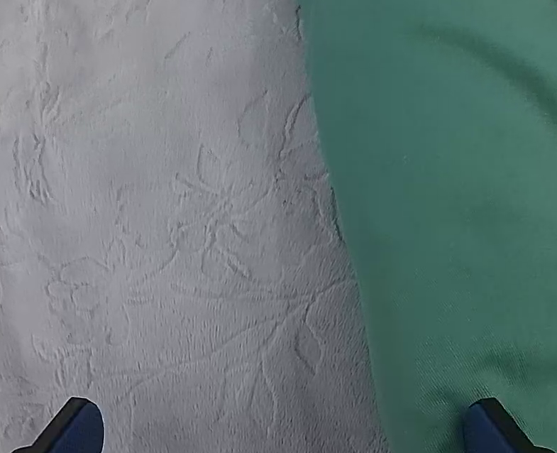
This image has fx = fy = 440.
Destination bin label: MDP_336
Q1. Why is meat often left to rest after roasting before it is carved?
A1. Resting helps the meat keep more of its juices when it is cut.

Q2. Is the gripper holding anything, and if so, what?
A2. No, its fingers are spread apart and nothing is clasped between them.

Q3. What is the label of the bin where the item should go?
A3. MDP_336

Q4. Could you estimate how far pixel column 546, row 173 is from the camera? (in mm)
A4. 123

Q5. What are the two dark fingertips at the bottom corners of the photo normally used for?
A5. Grasping and picking up objects

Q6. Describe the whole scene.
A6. A plain green cloth covers the right side of the view, lying on a grey fabric surface with an embossed floral and leaf pattern. Two dark gripper tips show at the bottom corners.

